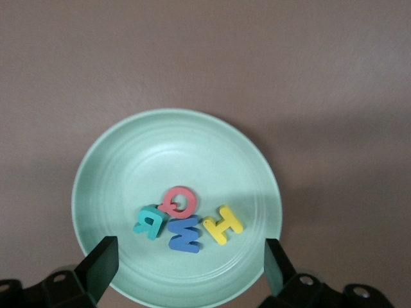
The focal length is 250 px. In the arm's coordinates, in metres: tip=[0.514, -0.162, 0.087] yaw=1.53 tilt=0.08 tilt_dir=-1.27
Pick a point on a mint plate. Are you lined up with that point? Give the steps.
Mint plate: at (103, 167)
Where the gripper would land: (204, 207)
Offset right in the picture ≈ -0.100 m
Offset up in the picture ≈ 0.043 m
Picture right, in the arm's axes = (cos(yaw), sin(yaw)) = (cos(1.53), sin(1.53)) = (0.041, 0.999)
Picture up, in the arm's axes = (-sin(yaw), cos(yaw)) = (-0.999, 0.041)
Move = offset right * picture right + offset up * picture up = -0.100 * (0.041, 0.999) + 0.043 * (-0.999, 0.041) = (-0.047, -0.098) m
Goal = tip + move = (0.514, -0.162) + (-0.047, -0.098) = (0.467, -0.260) m
Distance to move = sqrt((-0.047)^2 + (-0.098)^2) = 0.109 m
Lined up (within 0.02 m)? 0.109 >= 0.02, so no
